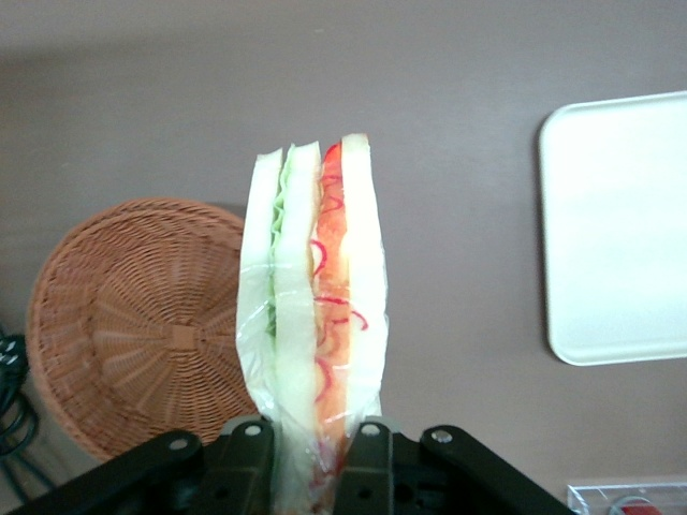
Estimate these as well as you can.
Prompt: Pixel (398, 287) — depth? Reply in plain English.
Response: About 44.1 cm from the camera.

Prompt: Quick one: depth of pixel (619, 39)? Reply in plain English.
Response: Pixel (619, 39) sits about 39.8 cm away.

Prompt: Pixel (576, 450) is how far from pixel (590, 433)? Reply in plain English.
Response: Around 2.4 cm.

Prompt: From the camera, how far is pixel (89, 282)? Reply in plain English.
Response: It's about 43.1 cm away.

Prompt: What's the depth to pixel (590, 433)? Reply in plain English.
Response: Approximately 45.4 cm.

Prompt: Roughly how far is pixel (619, 39) from pixel (403, 62) in the actual scene? Reply in plain English.
Response: 20.8 cm or so.

Prompt: How far is pixel (579, 444) from me, looking through this camera? Reply in plain English.
Response: 45.6 cm, roughly.

Prompt: Distance of pixel (403, 62) from the lens? Reply in plain English.
Response: I'd say 41.0 cm.

